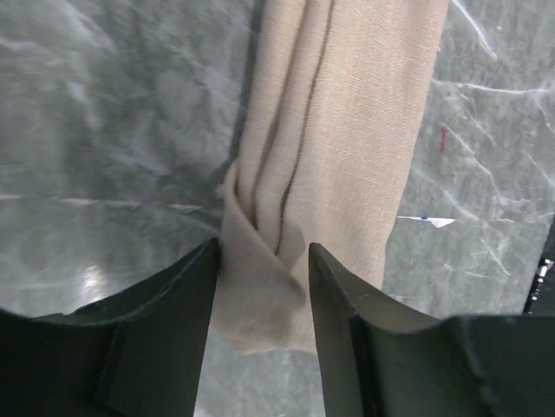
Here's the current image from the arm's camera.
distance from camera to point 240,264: 15.1 centimeters
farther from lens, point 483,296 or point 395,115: point 483,296
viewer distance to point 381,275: 18.3 centimeters
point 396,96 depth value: 15.6 centimeters
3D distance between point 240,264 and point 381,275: 8.0 centimeters
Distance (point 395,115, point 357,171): 3.2 centimeters
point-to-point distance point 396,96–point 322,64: 4.2 centimeters
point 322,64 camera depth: 13.9 centimeters
